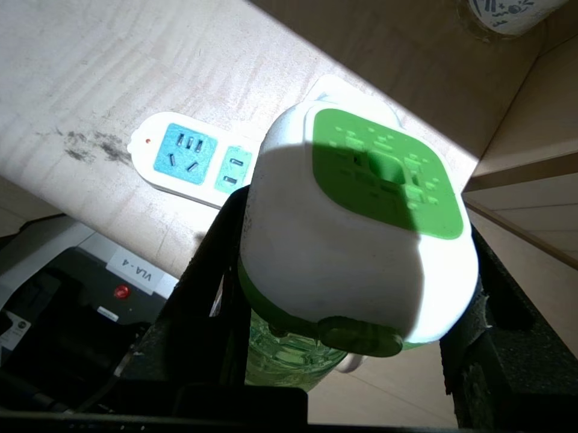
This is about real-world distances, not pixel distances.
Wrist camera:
[INFO] the spot at pixel (94, 290) ↔ the spot at pixel (544, 390) distance: 84 centimetres
[INFO] camera depth of the spot at pixel (445, 109): 32 centimetres
[INFO] distance from camera to the spot at pixel (544, 390): 7 centimetres
[INFO] closer to camera (the spot at pixel (433, 221) vs the spot at pixel (507, 61)): the spot at pixel (433, 221)
